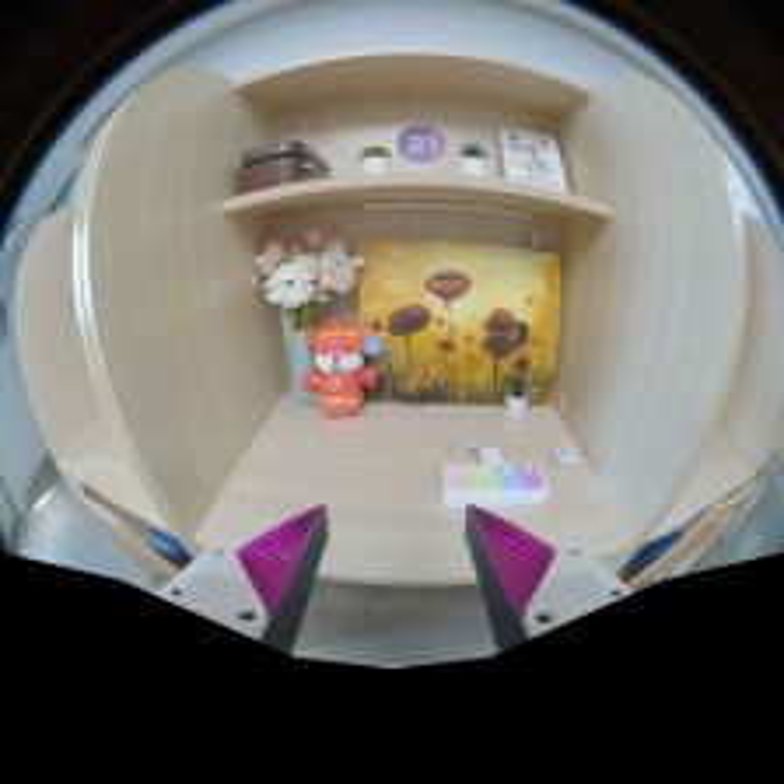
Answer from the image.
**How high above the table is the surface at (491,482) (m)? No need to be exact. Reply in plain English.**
The surface at (491,482) is 0.03 m above the table.

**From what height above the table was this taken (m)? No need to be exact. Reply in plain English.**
The lens's height over the table is 0.41 m.

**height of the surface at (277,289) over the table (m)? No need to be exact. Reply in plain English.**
Relative to the table, the height of the surface at (277,289) is 0.32 m.

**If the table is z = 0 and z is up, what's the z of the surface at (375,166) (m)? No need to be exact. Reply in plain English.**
Relative to the table, the height of the surface at (375,166) is 0.56 m.

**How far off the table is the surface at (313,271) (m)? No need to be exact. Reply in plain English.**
Measured up from the table, the surface at (313,271) is at 0.35 m.

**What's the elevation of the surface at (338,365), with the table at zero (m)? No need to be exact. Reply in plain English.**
The surface at (338,365) is 0.14 m above the table.

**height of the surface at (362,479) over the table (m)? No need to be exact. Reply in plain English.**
Measured up from the table, the surface at (362,479) is at 0.00 m.

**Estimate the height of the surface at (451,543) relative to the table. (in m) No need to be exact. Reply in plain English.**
The surface at (451,543) is 0.00 m above the table.

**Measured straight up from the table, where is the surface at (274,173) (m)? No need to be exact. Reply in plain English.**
Relative to the table, the height of the surface at (274,173) is 0.56 m.

